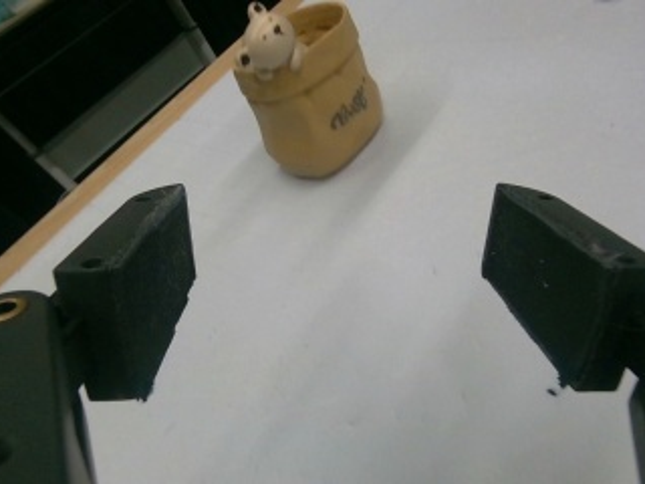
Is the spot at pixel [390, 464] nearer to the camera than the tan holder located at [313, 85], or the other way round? The closer one is the spot at pixel [390, 464].
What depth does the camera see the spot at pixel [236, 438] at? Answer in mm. About 192 mm.
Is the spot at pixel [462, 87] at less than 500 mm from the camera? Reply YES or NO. YES
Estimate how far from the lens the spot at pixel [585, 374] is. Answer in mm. The spot at pixel [585, 374] sits about 79 mm away.
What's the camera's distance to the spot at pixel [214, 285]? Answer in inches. Looks like 10.3 in.
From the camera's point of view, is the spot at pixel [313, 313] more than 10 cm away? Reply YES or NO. YES
